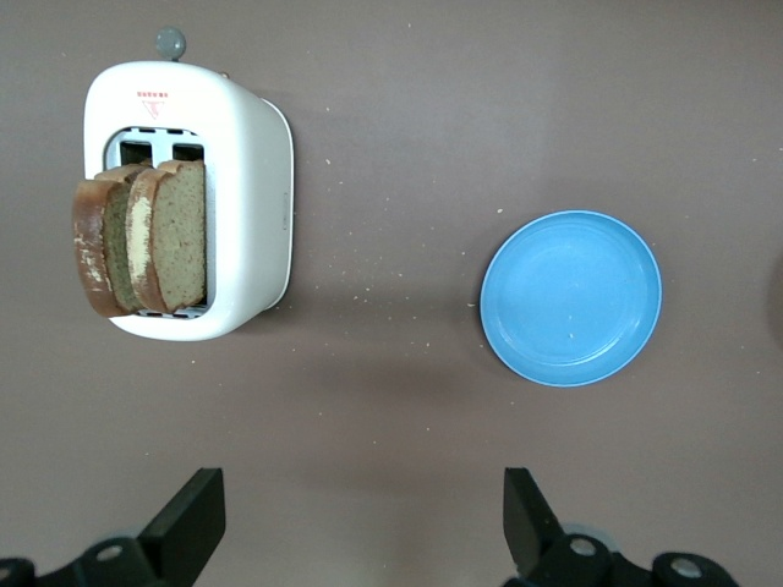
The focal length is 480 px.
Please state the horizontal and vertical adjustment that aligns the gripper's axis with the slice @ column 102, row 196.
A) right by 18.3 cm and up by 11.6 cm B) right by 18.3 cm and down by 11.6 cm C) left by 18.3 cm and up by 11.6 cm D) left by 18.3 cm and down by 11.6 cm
C
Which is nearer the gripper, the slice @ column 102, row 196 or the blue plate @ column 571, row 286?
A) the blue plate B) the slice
B
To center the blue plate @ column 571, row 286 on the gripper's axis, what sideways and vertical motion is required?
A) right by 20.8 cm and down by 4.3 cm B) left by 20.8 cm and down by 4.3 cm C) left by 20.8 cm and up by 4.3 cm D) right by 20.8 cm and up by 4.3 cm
D
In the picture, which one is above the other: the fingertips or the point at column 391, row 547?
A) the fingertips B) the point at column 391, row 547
A
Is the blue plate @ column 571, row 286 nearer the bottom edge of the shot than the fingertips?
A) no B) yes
A
